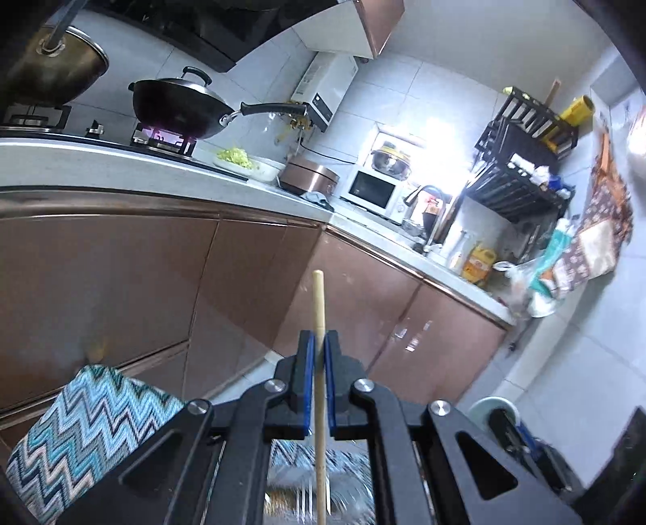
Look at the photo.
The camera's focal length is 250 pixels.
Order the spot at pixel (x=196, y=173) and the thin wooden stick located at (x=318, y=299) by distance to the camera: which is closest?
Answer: the thin wooden stick located at (x=318, y=299)
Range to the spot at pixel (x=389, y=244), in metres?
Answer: approx. 0.919m
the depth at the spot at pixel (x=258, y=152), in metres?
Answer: approx. 1.206m
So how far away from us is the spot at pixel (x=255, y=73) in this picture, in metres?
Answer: approx. 0.850m
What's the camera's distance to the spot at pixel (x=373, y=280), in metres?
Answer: approx. 0.960m
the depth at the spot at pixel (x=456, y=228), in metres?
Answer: approx. 1.306m
